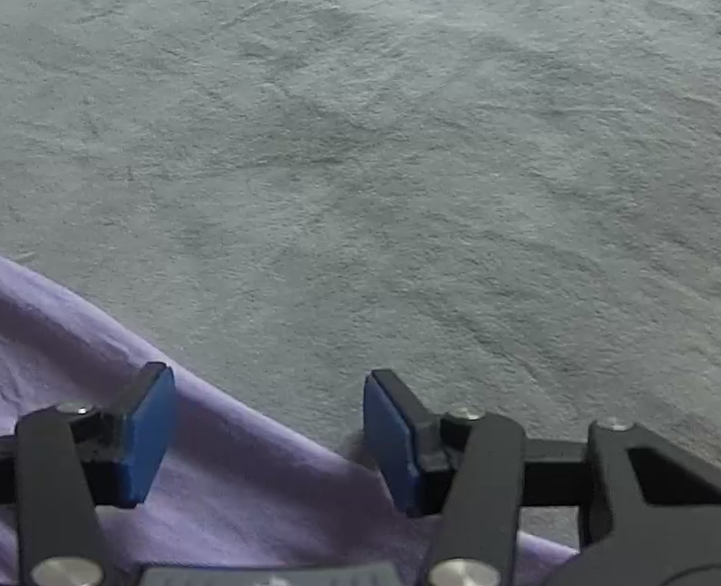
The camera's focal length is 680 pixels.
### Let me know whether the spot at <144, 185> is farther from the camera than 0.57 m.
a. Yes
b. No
b

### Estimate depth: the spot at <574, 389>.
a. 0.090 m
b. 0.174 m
b

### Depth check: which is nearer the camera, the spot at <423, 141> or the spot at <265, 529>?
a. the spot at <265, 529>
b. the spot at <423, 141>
a

